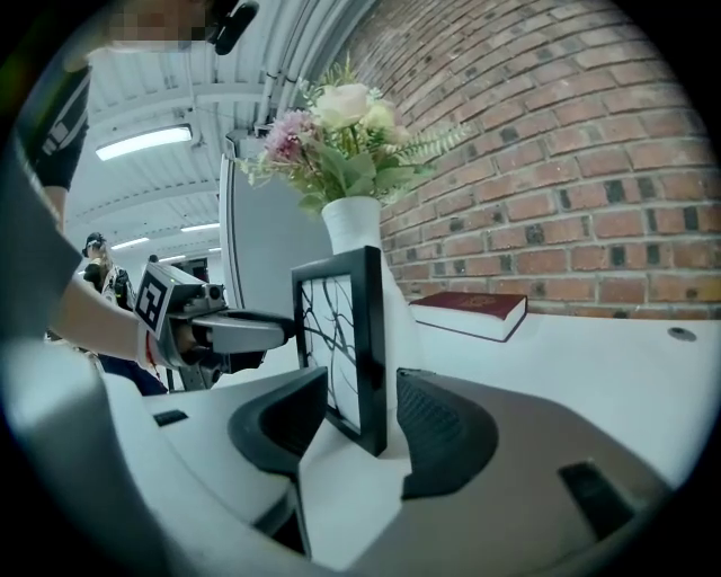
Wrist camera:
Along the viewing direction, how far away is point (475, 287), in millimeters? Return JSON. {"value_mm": 392}
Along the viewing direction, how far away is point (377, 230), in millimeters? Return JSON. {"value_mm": 154}
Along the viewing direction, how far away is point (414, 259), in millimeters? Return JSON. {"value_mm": 563}
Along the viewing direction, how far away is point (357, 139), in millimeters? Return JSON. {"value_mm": 100}
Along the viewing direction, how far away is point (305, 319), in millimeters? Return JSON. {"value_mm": 163}
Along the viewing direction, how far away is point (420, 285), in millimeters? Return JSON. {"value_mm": 554}
